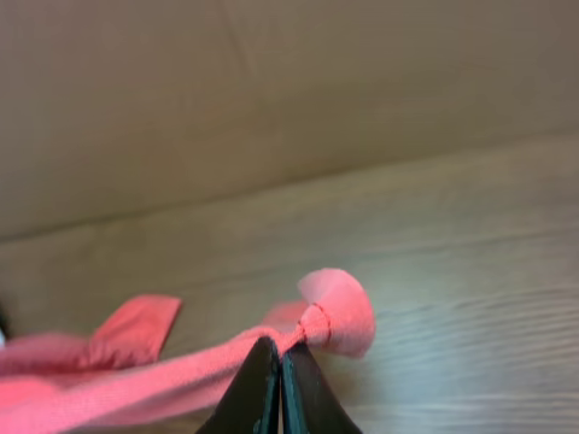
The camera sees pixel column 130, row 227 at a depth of 76.0 centimeters.
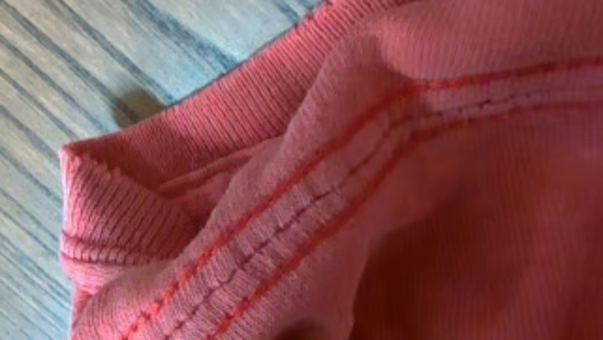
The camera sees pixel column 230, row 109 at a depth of 9.9 centimeters.
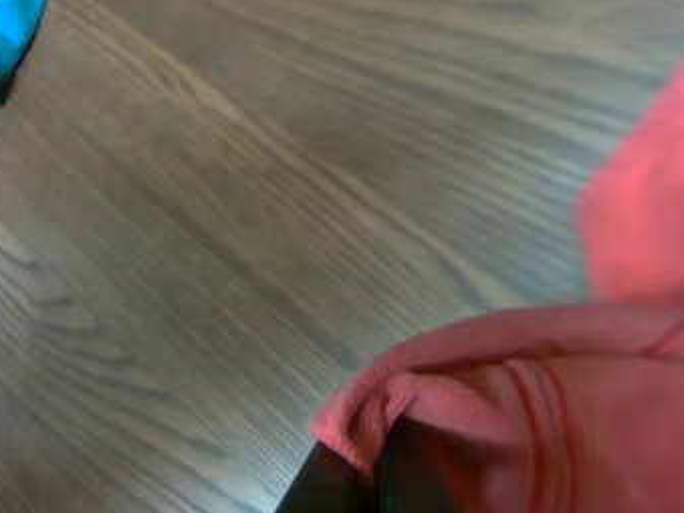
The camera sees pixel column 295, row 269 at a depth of 35.3 centimeters.
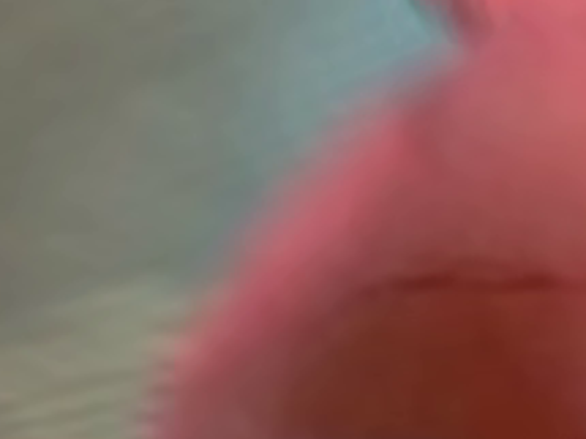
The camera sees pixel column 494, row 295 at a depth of 21.4 centimeters.
